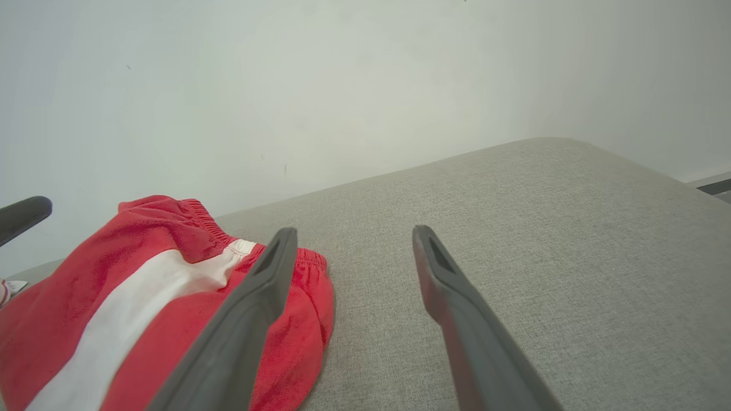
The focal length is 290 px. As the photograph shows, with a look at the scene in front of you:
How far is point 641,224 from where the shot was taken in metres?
0.233

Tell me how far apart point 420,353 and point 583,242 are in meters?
0.162

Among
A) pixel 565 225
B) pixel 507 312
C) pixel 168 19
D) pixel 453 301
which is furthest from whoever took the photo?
pixel 168 19

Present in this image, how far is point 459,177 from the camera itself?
0.372 meters

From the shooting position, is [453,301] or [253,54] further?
[253,54]

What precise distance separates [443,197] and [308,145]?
334mm

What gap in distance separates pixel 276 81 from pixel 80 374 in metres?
0.493

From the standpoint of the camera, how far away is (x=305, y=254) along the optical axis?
0.241 meters

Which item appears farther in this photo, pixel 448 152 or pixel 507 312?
pixel 448 152

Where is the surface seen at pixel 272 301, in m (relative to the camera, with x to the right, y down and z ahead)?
(-0.028, 0.029, 0.085)

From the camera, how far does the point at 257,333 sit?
74mm

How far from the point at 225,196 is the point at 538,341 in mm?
607

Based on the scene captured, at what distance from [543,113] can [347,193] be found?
43.1 cm

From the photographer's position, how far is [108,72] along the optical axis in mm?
502

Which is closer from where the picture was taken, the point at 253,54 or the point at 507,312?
the point at 507,312

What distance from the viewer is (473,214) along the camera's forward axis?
291mm

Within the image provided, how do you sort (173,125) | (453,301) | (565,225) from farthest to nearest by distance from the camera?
(173,125) → (565,225) → (453,301)

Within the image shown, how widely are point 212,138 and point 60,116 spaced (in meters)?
0.280

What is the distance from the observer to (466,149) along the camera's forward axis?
0.595 m

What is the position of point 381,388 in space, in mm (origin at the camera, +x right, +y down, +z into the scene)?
(10, 111, 166)

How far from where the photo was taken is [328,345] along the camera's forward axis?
0.197 m

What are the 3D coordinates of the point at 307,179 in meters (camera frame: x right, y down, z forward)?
(-0.121, -0.054, 0.608)

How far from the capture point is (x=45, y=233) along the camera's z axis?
0.620 meters
